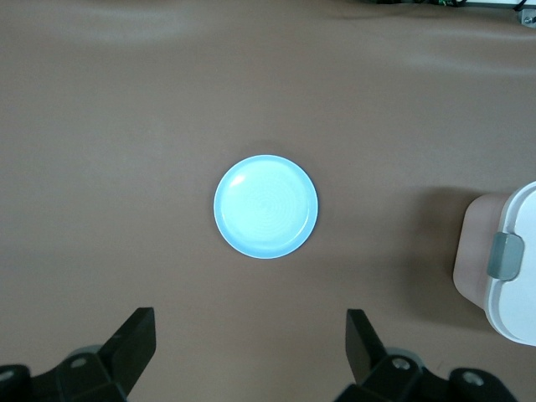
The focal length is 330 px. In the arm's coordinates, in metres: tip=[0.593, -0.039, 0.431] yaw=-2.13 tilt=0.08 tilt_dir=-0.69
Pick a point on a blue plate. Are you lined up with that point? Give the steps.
Blue plate: pixel (265, 200)
Spot straight below the gripper: (263, 235)
Error right in the image ≈ 0.004 m
Error up in the image ≈ 0.064 m
Image right, in the arm's axes = (cos(yaw), sin(yaw)) = (cos(-2.13), sin(-2.13)) = (-0.531, -0.848)
Image up, in the arm's axes = (-sin(yaw), cos(yaw)) = (0.848, -0.531)
Move = error right * image right + error up * image up = 0.004 * (-0.531, -0.848) + 0.064 * (0.848, -0.531) = (0.052, -0.037) m
Goal = tip + move = (0.593, -0.039) + (0.052, -0.037) = (0.645, -0.076) m
Distance to move = sqrt(0.052^2 + (-0.037)^2) = 0.064 m
Lined up (within 0.02 m)? 0.064 >= 0.02, so no
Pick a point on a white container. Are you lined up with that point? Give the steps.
White container: pixel (496, 259)
Spot straight below the gripper: (263, 235)
Error right in the image ≈ 0.330 m
Error up in the image ≈ -0.024 m
Image right, in the arm's axes = (cos(yaw), sin(yaw)) = (cos(-2.13), sin(-2.13)) = (-0.531, -0.848)
Image up, in the arm's axes = (-sin(yaw), cos(yaw)) = (0.848, -0.531)
Move = error right * image right + error up * image up = 0.330 * (-0.531, -0.848) + (-0.024) * (0.848, -0.531) = (-0.196, -0.267) m
Goal = tip + move = (0.593, -0.039) + (-0.196, -0.267) = (0.397, -0.306) m
Distance to move = sqrt((-0.196)^2 + (-0.267)^2) = 0.331 m
Lined up (within 0.02 m)? 0.331 >= 0.02, so no
